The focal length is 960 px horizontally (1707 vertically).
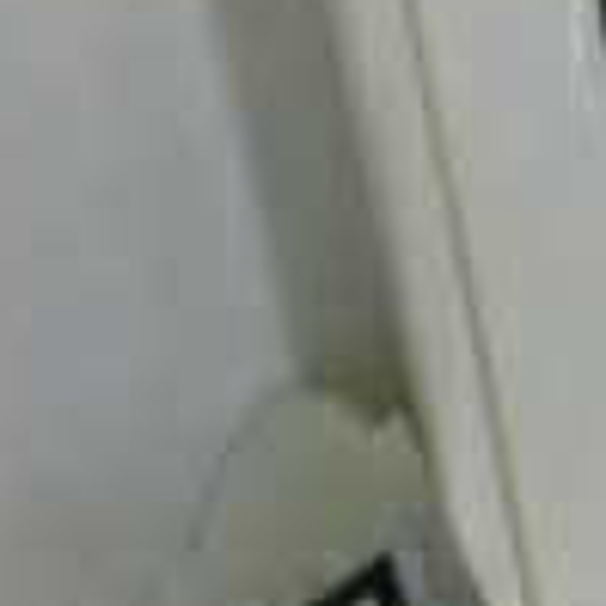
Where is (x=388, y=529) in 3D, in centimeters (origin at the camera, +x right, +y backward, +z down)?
(1.0, -10.8, 1.4)

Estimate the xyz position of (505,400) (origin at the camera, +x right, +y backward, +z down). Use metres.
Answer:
(0.025, -0.119, 0.007)

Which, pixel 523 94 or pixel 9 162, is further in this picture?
pixel 9 162

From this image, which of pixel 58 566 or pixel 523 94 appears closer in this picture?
pixel 523 94

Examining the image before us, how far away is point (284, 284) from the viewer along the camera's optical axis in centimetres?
14.4

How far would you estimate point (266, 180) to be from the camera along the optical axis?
14.3cm

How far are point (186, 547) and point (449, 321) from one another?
0.049 metres

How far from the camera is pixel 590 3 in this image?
11.6 cm

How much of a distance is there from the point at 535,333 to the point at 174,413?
55 mm

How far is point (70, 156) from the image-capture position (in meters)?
0.141

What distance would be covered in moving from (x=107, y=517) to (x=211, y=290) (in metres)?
0.025

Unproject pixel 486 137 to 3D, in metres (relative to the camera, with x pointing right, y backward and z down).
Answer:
(0.022, -0.117, -0.011)

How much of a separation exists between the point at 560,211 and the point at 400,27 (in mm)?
23

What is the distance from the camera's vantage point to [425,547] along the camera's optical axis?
10.1cm

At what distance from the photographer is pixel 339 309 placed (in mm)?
145

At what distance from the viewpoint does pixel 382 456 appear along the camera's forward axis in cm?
12.3

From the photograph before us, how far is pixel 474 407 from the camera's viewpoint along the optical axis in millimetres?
120

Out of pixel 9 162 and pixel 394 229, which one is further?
pixel 9 162

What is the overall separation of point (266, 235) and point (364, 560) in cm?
4.6

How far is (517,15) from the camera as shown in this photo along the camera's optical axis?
0.116 metres

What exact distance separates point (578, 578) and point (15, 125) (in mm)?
85
